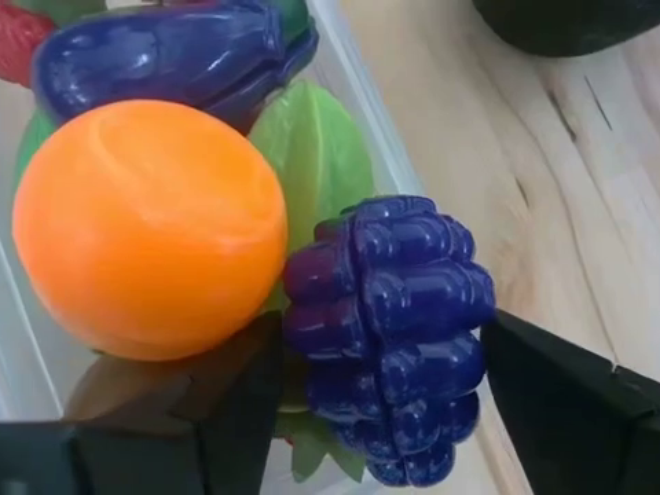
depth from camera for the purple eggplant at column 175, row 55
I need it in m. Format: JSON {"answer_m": 0.105}
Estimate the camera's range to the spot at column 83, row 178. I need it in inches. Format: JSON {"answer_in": 3.1}
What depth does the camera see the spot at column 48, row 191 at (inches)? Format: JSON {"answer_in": 3.1}
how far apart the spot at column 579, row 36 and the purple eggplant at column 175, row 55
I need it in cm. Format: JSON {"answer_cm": 15.1}
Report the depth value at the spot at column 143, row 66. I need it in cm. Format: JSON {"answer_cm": 10.2}
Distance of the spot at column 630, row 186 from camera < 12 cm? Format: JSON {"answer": false}
